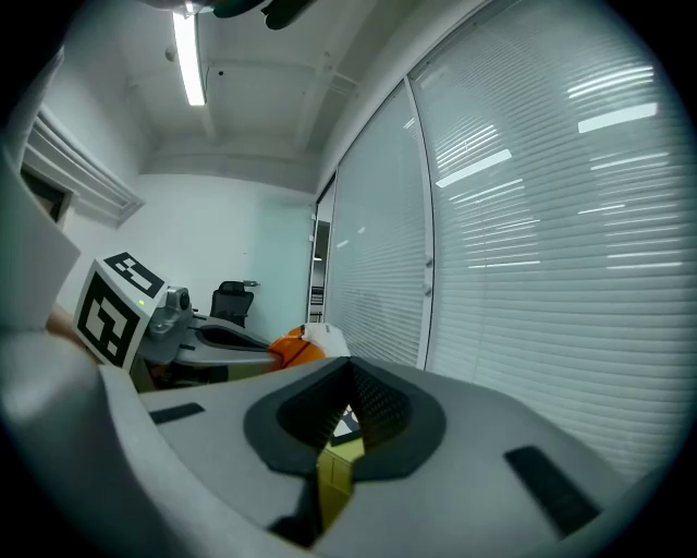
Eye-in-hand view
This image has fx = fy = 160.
Looking at this photo, is pixel <377, 201> farther from the camera than the point located at <296, 347>?

yes

Can you tell if pixel <349, 210> is more than 200 cm away from the camera?

no

Estimate the real-world distance between the point located at <296, 347> and pixel <337, 319>.

102.6 cm

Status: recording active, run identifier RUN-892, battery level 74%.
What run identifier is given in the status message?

The run identifier is RUN-892.

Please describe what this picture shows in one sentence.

A wide-angle view from a grey and black gripper shows an indoor room with a second similar device bearing black-and-white markers, an orange object, an office chair, and a glass partition with white blinds.

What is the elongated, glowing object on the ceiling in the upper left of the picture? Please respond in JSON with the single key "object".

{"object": "ceiling light"}

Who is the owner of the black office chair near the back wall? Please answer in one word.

Unknown

